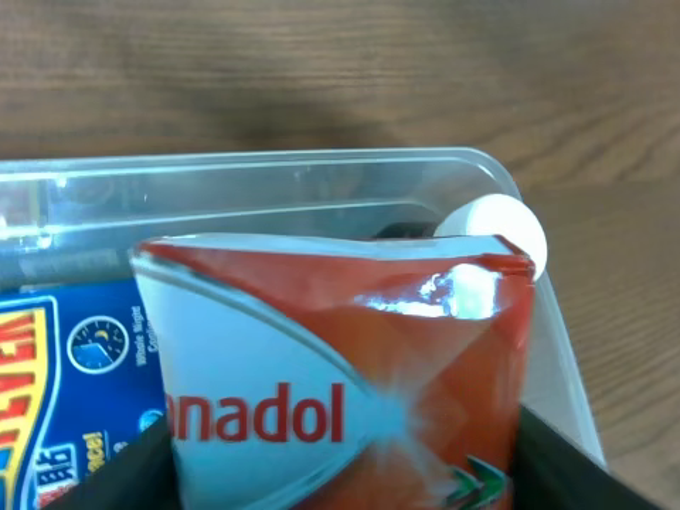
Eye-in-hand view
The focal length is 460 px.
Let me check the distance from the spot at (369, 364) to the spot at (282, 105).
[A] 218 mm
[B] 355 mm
A
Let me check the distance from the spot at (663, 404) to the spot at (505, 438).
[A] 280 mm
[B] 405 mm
A
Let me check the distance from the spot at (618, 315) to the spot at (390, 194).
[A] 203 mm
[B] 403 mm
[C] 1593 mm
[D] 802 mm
A
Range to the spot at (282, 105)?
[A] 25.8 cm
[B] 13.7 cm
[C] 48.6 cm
A
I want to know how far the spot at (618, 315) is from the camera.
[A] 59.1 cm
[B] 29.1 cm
B
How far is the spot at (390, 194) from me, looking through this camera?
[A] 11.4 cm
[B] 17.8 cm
B
